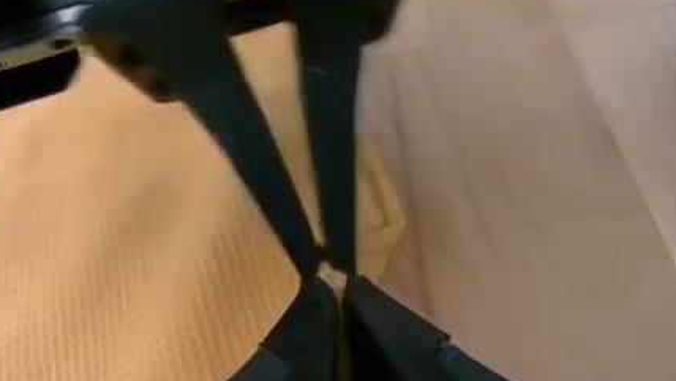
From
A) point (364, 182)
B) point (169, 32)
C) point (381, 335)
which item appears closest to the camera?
point (381, 335)

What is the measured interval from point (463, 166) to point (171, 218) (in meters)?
0.108

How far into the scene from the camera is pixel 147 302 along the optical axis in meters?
0.171

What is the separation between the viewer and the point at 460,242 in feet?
0.552

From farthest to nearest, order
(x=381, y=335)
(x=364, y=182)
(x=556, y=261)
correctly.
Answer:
(x=364, y=182), (x=556, y=261), (x=381, y=335)

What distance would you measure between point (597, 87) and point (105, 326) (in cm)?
19.4

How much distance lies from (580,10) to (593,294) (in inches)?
4.74

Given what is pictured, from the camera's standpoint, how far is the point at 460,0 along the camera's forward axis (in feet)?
0.754

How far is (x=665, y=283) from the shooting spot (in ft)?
0.502

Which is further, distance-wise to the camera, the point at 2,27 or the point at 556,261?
the point at 556,261

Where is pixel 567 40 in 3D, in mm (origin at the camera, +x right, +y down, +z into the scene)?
(87, -57, 208)

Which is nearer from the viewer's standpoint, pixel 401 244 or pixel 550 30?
pixel 401 244

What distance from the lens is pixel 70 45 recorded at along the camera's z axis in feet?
0.449

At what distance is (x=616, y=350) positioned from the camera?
0.475ft

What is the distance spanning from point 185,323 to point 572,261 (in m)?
0.123

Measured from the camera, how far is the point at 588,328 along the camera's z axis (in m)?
0.149

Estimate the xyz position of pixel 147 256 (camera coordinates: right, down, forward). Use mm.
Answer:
(-70, 24, 182)

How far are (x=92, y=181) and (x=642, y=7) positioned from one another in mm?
228

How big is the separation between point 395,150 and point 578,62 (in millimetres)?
76

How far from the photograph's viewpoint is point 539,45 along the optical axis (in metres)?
0.209

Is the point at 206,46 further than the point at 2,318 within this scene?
No

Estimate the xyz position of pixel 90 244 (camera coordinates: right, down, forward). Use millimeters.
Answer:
(-96, 21, 188)

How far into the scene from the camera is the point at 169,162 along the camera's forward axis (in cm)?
20.4
